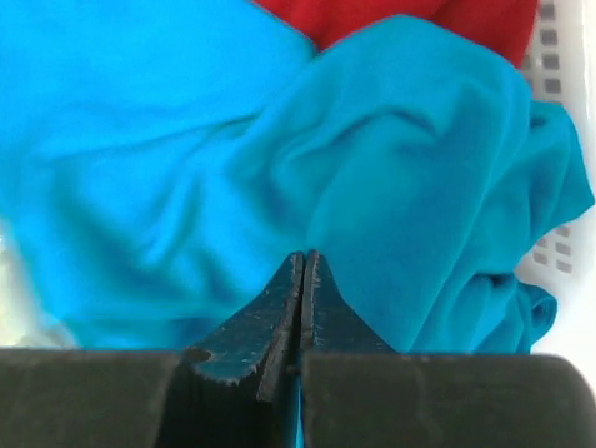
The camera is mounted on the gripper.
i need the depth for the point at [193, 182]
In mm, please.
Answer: 177 millimeters
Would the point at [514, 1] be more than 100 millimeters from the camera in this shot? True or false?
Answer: True
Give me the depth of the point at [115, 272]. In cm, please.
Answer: 17.4 centimeters
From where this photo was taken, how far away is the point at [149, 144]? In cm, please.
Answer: 17.1 centimeters
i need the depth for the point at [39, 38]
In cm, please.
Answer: 16.2 centimeters
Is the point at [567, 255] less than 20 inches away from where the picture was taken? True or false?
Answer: True
